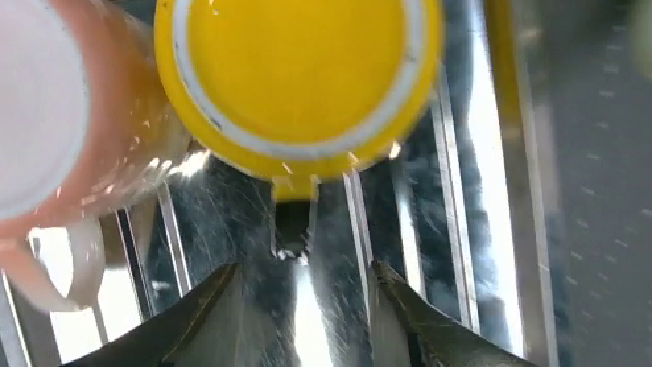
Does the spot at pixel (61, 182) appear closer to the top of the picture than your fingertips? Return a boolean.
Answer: True.
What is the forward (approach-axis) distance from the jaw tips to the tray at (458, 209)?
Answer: 0.069 m more.
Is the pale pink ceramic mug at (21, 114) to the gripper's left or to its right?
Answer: From what I can see, left.
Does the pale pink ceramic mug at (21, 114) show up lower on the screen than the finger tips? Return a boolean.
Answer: False.
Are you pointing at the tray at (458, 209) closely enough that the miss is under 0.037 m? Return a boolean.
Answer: False
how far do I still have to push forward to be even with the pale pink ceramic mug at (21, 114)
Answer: About 0.029 m, forward only.
